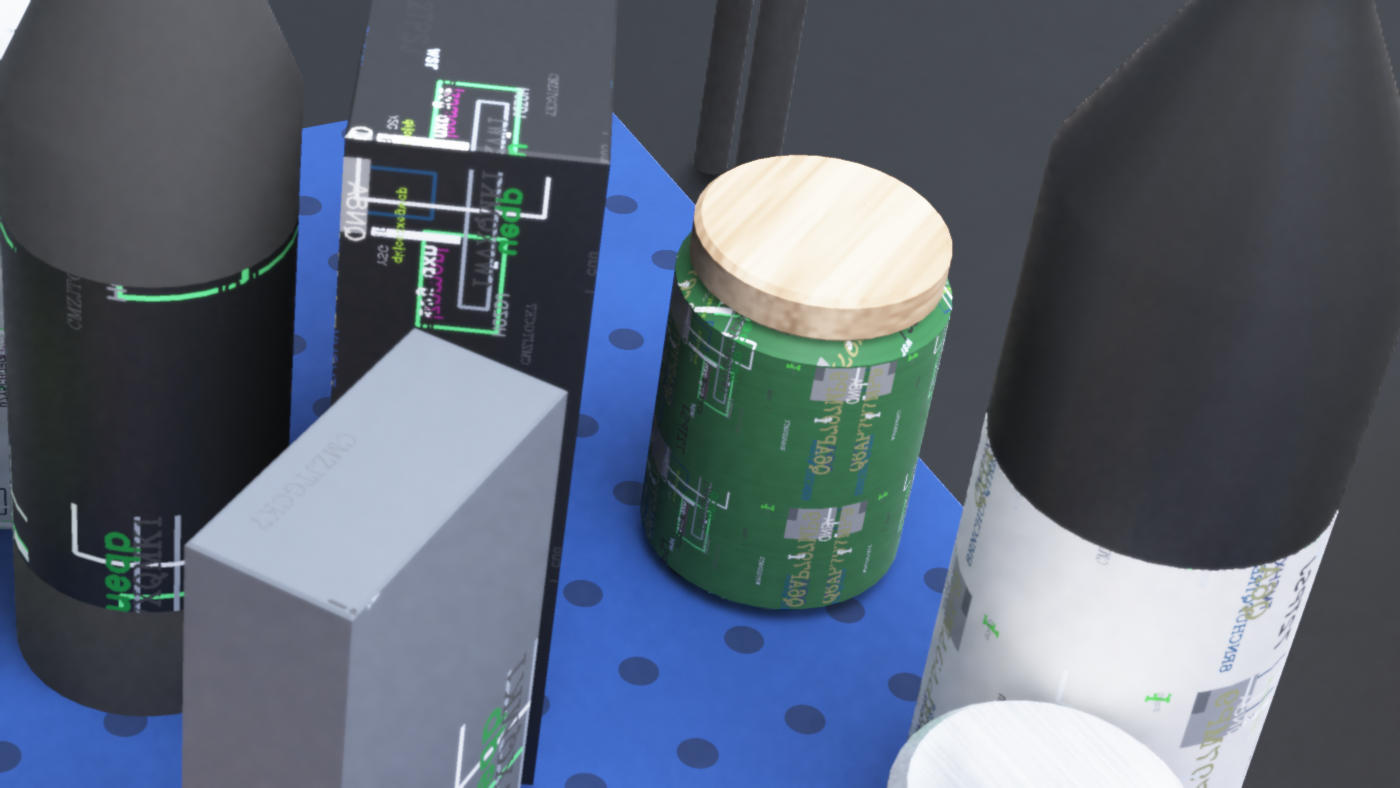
The camera's distance to the jar at <795, 381> comes out to 30.8 inches.
The range from the camera to point <1139, 282> is 23.7 inches.
Looking through the camera, point <588, 166> is about 25.4 inches away.
Point <38, 473> lies at roughly 28.9 inches from the camera.
Point <1320, 113> has a depth from the camera of 23.1 inches.
The real-world distance between point <38, 473> and point <1320, 113> is approximately 13.8 inches.
